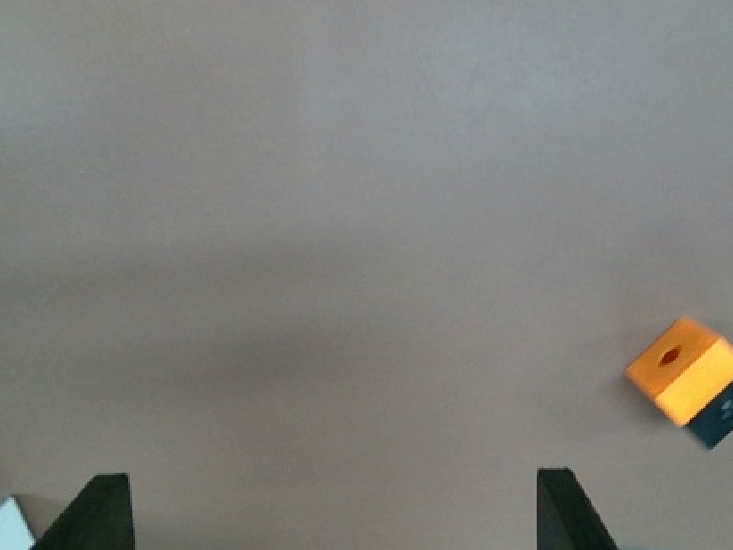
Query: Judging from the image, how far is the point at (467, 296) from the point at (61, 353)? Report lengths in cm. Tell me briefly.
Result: Somewhere around 37.7 centimeters.
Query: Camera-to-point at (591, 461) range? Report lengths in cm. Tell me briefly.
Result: Somewhere near 64.1 centimeters.
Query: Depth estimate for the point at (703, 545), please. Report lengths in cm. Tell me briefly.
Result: Somewhere near 65.1 centimeters.
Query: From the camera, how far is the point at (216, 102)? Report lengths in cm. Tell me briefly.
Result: It's 59.7 centimeters away.
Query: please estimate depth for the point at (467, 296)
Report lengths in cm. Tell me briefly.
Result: It's 61.7 centimeters away.
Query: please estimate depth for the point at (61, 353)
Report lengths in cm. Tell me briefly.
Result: Roughly 64.6 centimeters.
